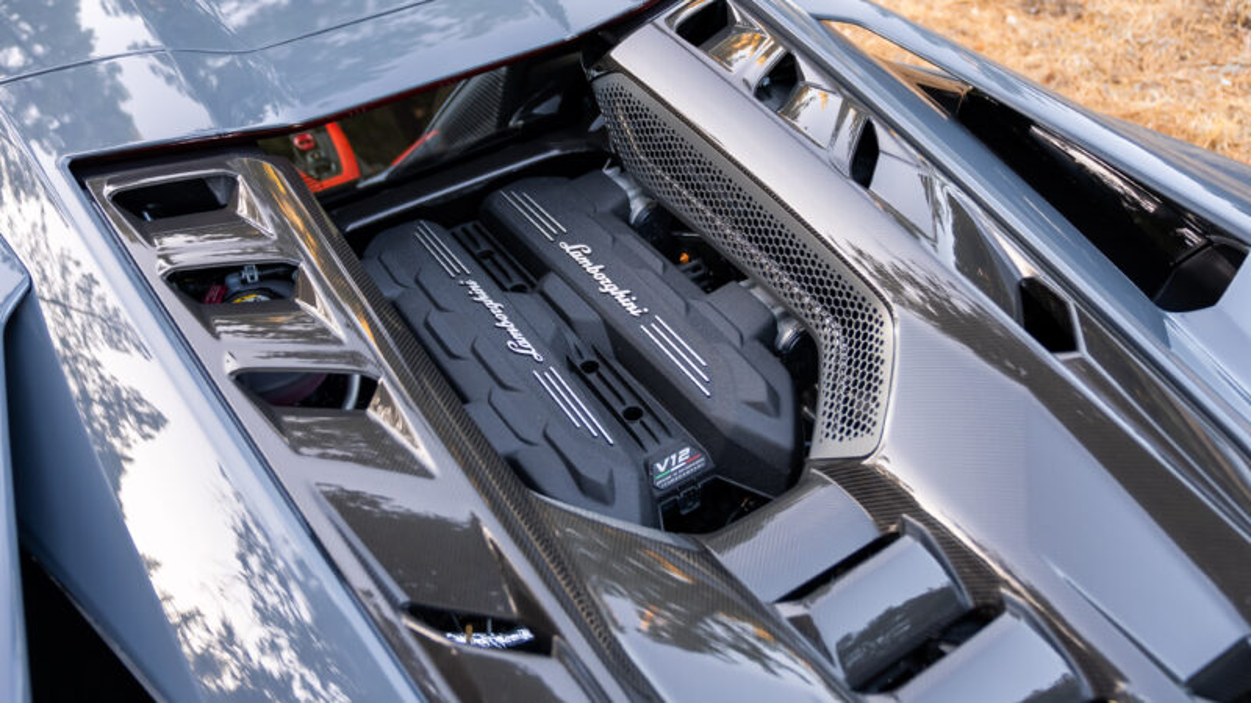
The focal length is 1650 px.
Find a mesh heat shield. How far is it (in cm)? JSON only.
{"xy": [767, 258], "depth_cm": 255.1}
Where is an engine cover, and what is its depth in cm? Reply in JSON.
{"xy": [593, 352], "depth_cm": 254.5}
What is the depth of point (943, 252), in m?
2.430
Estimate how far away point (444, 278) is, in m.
2.609
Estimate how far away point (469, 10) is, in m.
2.641
